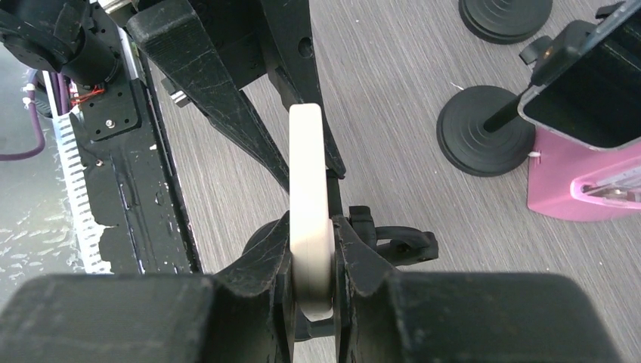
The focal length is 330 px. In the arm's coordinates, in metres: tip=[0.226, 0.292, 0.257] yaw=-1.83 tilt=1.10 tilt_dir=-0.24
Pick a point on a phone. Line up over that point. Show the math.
Phone: at (310, 189)
Spot straight below the gripper: (315, 219)
Gap right in the picture ≈ 0.002 m
Gap up in the picture ≈ 0.006 m
Picture right, in the arm's axes = (cos(yaw), sin(yaw)) = (cos(-1.83), sin(-1.83)) = (-0.256, -0.967)
Picture up, in the arm's axes = (-sin(yaw), cos(yaw)) = (0.967, -0.256)
Move = gap right × picture right + gap up × picture up = 0.002 × (-0.256, -0.967) + 0.006 × (0.967, -0.256) = (0.005, -0.003) m
Goal = tip + move = (0.226, 0.292) + (0.005, -0.003) = (0.231, 0.289) m
Distance to move = √(0.005² + (-0.003)²) = 0.006 m
Already lined up (within 0.02 m)? 0.006 < 0.02, so yes
